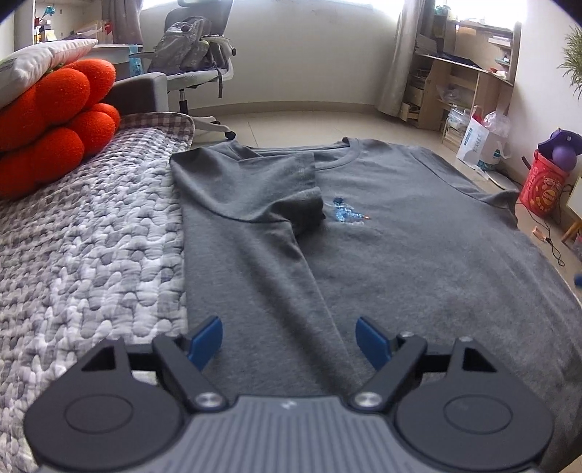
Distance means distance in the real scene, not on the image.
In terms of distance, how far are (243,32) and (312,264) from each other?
7.436ft

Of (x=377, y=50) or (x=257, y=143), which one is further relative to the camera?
(x=377, y=50)

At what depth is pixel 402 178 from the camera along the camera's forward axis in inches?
12.99

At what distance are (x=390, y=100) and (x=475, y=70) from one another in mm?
857

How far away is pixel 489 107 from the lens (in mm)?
1357

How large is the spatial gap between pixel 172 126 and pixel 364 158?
557 millimetres

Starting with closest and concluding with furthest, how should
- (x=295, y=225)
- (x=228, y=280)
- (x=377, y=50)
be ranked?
(x=228, y=280), (x=295, y=225), (x=377, y=50)

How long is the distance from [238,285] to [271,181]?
142mm

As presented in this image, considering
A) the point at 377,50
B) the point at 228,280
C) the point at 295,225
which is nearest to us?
the point at 228,280

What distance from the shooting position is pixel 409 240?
24.2 cm

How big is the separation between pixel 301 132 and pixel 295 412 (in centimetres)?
183.5

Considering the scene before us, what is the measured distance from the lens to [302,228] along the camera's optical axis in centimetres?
23.8

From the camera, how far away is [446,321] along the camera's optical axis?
0.17 meters

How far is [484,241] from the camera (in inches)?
9.66

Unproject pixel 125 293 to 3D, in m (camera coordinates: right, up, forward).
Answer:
(-0.127, -0.028, 0.184)

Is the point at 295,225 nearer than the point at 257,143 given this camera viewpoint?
Yes

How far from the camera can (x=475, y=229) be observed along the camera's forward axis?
26.0 cm

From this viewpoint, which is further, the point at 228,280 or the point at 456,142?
the point at 456,142

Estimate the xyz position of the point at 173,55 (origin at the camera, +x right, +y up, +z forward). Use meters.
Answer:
(-0.633, 1.106, 1.092)

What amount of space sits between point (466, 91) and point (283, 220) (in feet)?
7.90

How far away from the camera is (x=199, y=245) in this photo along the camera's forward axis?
8.72 inches

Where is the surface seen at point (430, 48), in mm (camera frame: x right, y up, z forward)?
(1263, 1862, 1643)

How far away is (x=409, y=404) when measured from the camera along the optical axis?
5.6 cm
